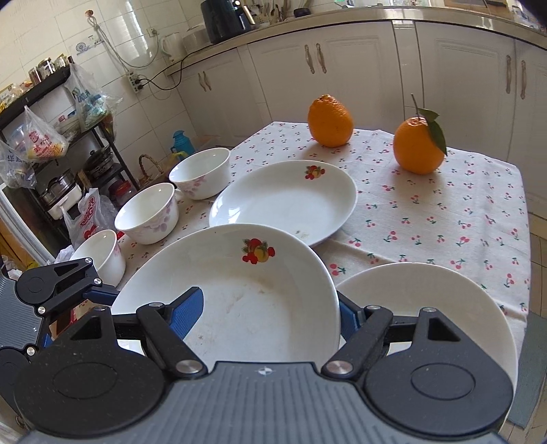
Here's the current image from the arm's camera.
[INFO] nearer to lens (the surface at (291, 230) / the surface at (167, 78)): the surface at (291, 230)
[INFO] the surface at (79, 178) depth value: 116.4cm
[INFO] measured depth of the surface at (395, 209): 28.1cm
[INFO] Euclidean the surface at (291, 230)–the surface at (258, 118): 128.8cm
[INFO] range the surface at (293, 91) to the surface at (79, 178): 127.1cm
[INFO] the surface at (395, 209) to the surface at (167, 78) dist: 192.9cm
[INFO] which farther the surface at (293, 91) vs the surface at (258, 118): the surface at (258, 118)
